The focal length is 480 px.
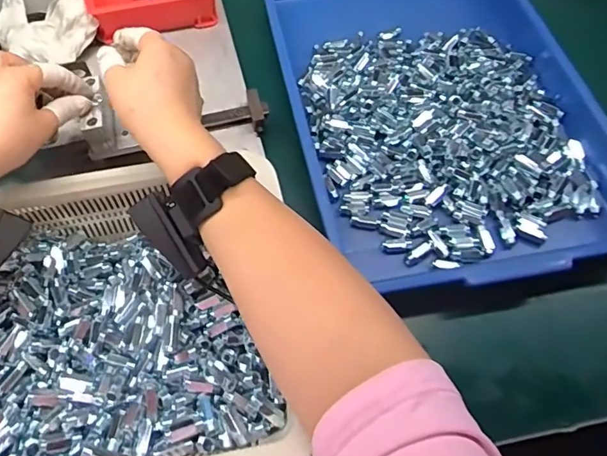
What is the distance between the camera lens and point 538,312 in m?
0.470

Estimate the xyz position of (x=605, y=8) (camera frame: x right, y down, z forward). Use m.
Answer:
(0.391, -0.292, 0.654)

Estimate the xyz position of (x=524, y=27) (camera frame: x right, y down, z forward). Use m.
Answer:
(0.253, -0.235, 0.570)

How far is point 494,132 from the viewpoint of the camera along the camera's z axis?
0.493 metres

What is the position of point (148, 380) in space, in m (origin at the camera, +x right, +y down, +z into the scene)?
(-0.118, 0.113, 0.366)

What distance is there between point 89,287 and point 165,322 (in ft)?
0.306

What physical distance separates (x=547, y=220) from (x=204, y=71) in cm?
37.9

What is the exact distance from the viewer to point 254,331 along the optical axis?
0.325 meters

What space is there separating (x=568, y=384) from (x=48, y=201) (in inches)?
18.46

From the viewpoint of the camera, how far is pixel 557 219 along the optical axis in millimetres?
481

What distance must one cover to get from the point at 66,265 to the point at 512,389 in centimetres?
39.9

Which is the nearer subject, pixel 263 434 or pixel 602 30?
pixel 263 434

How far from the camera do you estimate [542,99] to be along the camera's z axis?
20.60 inches

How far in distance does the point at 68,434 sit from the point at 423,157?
388 mm

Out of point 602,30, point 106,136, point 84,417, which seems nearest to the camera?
point 84,417

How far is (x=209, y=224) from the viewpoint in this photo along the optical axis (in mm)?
325

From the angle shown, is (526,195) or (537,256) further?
(526,195)

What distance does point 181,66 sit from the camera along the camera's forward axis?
344 millimetres

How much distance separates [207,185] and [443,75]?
344 mm

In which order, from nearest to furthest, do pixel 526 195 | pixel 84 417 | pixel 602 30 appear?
1. pixel 84 417
2. pixel 526 195
3. pixel 602 30

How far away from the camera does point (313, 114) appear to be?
511 millimetres

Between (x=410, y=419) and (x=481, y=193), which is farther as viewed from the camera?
(x=481, y=193)

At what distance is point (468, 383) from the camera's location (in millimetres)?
450
